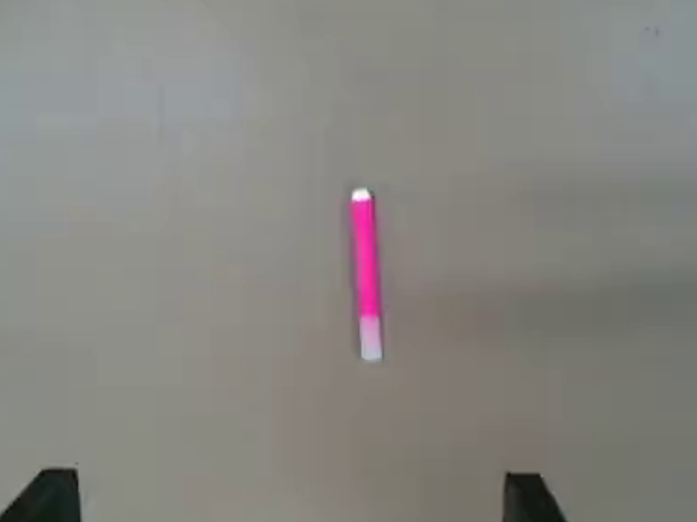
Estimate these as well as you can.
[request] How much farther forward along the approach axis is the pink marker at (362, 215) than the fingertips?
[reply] about 16.0 inches
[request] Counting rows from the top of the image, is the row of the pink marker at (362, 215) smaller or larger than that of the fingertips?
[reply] smaller
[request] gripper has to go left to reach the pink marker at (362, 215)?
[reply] no
